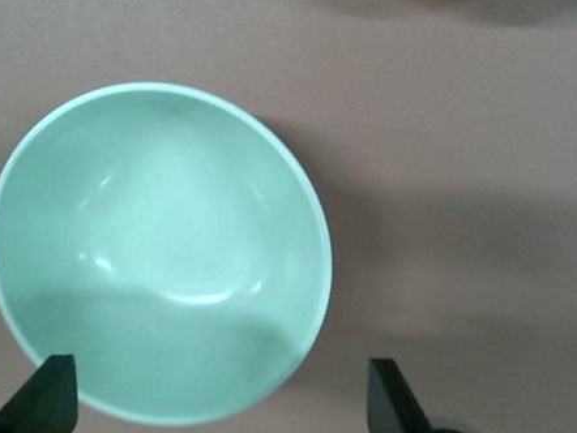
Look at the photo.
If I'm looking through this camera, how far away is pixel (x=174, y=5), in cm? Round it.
22 centimeters
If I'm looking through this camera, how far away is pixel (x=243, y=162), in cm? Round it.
22 centimeters
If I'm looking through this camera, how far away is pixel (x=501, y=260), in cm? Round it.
24 centimeters
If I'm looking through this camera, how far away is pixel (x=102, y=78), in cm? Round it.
23 centimeters
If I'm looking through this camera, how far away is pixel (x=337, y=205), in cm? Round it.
24 centimeters
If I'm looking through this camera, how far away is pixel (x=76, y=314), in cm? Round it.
22 centimeters
